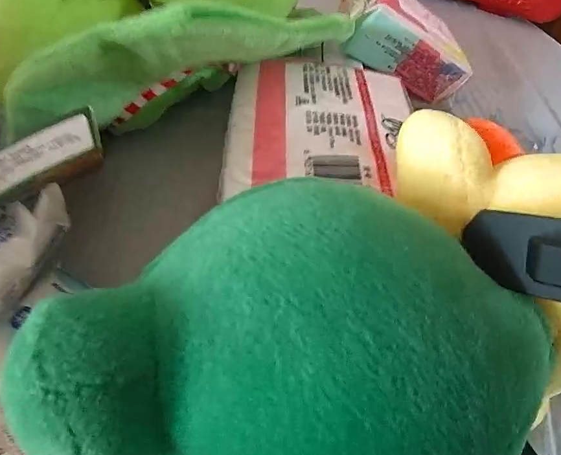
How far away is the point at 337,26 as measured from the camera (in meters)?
0.183

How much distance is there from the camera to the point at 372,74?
19.5 centimetres

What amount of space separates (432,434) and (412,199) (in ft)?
0.230

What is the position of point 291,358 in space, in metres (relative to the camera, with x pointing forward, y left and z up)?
(0.062, -0.002, -0.021)

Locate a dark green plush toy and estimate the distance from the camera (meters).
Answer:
(295, 340), 0.063 meters

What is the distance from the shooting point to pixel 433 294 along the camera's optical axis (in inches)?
2.63

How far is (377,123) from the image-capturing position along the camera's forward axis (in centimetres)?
16.8

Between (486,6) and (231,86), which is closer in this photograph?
(231,86)

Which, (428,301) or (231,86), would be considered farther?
(231,86)

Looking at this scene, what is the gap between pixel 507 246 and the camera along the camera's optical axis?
3.17 inches

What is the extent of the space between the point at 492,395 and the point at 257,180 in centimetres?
10.9

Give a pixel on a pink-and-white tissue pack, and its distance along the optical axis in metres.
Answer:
(308, 127), 0.164 metres

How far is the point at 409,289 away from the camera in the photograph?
0.067 meters

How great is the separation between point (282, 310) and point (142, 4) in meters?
0.193

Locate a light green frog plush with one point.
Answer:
(120, 2)

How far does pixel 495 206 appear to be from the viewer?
9.3cm

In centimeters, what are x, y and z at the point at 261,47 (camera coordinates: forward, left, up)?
(16.7, 1.1, 8.2)

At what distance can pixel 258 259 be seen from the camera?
0.071 meters

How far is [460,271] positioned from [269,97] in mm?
130

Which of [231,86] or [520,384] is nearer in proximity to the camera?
[520,384]
